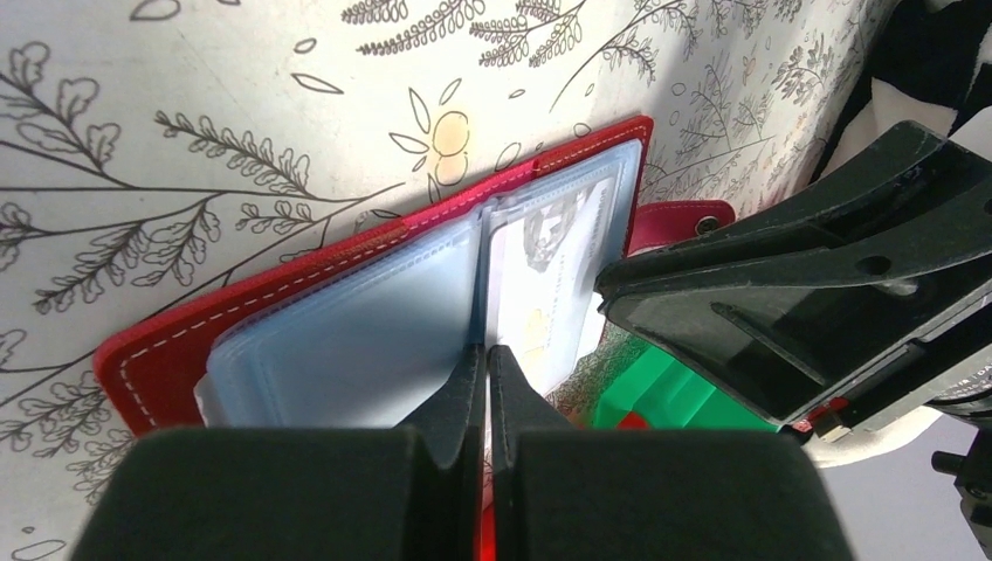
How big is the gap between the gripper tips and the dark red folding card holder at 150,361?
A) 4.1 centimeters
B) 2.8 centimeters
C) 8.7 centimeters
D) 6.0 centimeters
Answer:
C
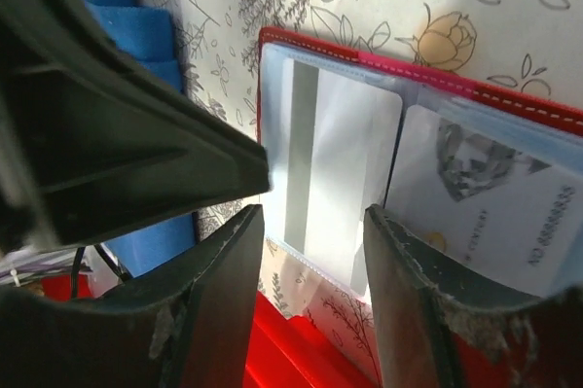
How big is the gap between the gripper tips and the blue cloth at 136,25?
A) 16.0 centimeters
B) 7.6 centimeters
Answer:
A
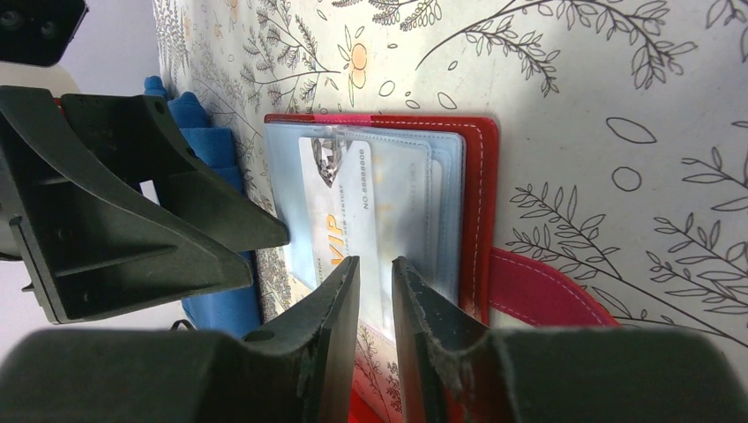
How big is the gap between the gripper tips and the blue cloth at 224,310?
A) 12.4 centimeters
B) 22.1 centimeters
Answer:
B
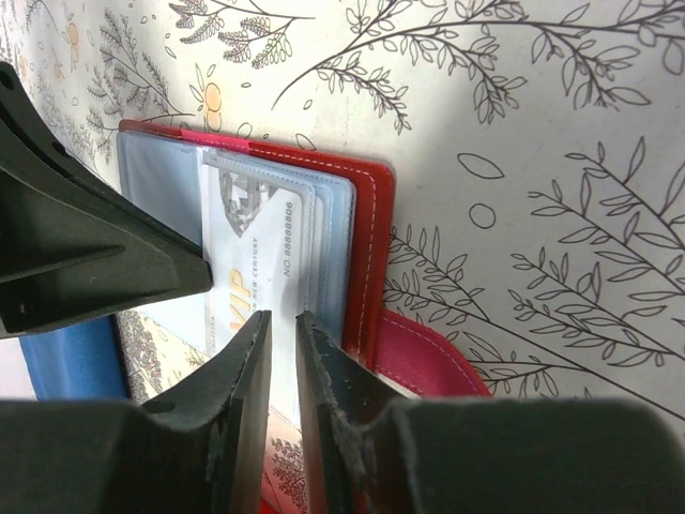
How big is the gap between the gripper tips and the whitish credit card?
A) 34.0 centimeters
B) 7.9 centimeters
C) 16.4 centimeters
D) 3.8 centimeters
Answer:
D
